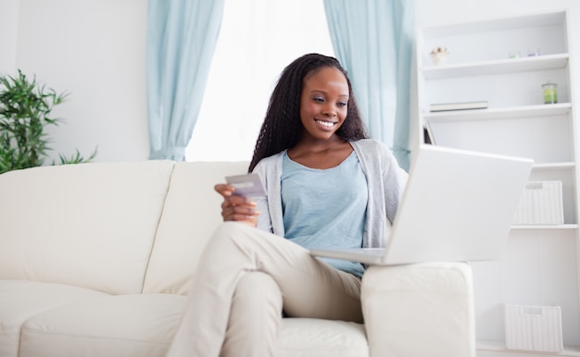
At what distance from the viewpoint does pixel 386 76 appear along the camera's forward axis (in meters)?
3.07

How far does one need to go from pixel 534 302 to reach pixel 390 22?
1.76 metres

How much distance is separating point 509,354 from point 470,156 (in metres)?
1.92

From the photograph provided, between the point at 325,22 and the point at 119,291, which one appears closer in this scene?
the point at 119,291

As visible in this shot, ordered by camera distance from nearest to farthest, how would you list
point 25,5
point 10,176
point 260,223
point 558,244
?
point 260,223, point 10,176, point 558,244, point 25,5

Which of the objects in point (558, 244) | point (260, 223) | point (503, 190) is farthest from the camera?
point (558, 244)

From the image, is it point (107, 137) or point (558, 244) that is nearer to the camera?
point (558, 244)

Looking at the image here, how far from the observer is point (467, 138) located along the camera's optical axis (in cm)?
306

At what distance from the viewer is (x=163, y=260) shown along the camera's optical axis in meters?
1.89

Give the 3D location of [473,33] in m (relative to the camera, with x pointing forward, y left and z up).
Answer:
(3.08, -1.07, 0.84)

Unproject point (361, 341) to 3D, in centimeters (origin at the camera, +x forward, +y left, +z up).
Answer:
(114, -15, -35)

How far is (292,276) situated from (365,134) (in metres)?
0.88

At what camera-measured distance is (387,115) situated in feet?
9.97

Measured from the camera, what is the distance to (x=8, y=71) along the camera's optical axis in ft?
13.1

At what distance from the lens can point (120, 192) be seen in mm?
2105

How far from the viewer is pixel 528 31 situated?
2.99 metres

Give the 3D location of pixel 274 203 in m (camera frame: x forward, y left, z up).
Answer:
(1.71, 0.05, -0.08)

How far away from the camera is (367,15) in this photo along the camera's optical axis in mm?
3139

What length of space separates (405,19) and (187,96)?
145 cm

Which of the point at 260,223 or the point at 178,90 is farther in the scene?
the point at 178,90

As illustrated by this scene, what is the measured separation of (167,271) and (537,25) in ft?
7.95

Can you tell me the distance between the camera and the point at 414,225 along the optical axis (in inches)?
41.6

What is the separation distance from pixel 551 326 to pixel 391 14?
1910 millimetres
